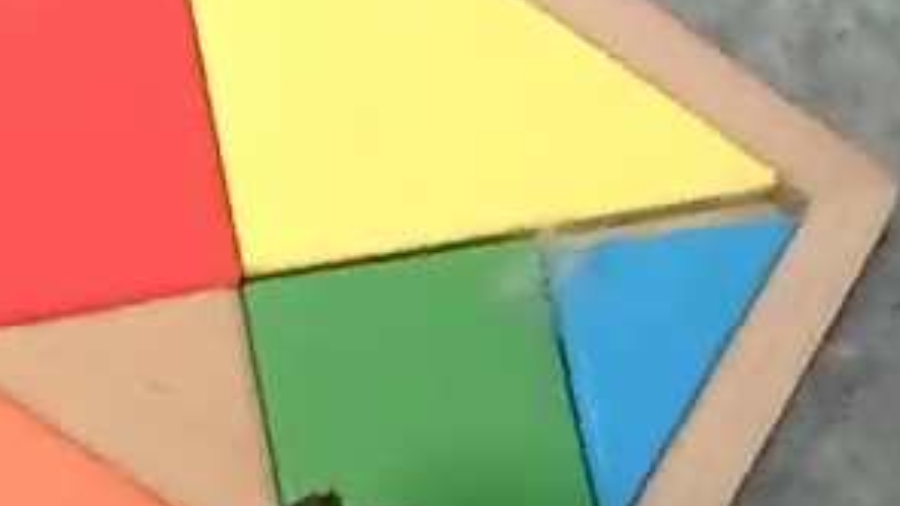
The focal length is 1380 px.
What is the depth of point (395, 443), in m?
0.168
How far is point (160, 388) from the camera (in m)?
0.162
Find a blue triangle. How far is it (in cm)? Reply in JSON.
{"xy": [648, 303], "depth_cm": 17.7}
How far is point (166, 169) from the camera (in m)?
0.168
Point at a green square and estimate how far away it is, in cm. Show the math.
Pixel: (410, 373)
Endpoints: (269, 433), (564, 384)
Size in pixels = sqrt((564 - 269)^2 + (433 - 384)^2) = 299 px
Actual size: about 3.7 cm
Depth = focal length * actual size / size in pixels = 1380 * 3.7 / 299 = 17.1 cm
